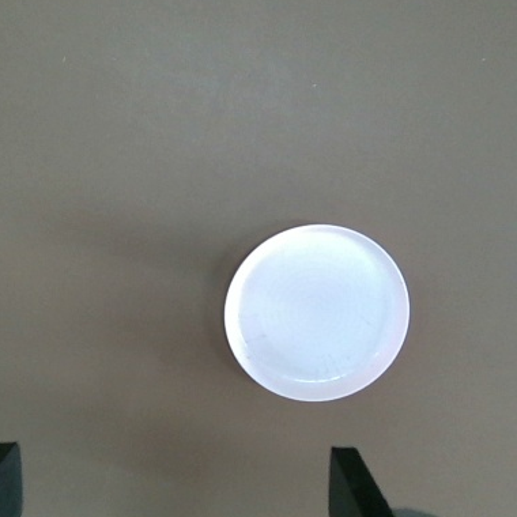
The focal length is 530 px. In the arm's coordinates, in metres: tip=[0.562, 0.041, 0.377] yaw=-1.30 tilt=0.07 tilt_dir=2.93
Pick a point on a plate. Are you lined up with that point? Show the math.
Plate: at (316, 305)
Where the gripper would land: (213, 259)
Offset right in the image ≈ 0.105 m
Offset up in the image ≈ -0.047 m
Image right, in the arm's axes = (cos(yaw), sin(yaw)) = (cos(-1.30), sin(-1.30)) = (0.267, -0.964)
Image up, in the arm's axes = (-sin(yaw), cos(yaw)) = (0.964, 0.267)
Move = offset right × image right + offset up × image up = 0.105 × (0.267, -0.964) + (-0.047) × (0.964, 0.267) = (-0.017, -0.114) m
New position = tip + move = (0.562, 0.041) + (-0.017, -0.114) = (0.545, -0.073) m
Length of the move = √((-0.017)² + (-0.114)²) = 0.115 m
Lined up (within 0.02 m)? 0.115 ≥ 0.02, so no
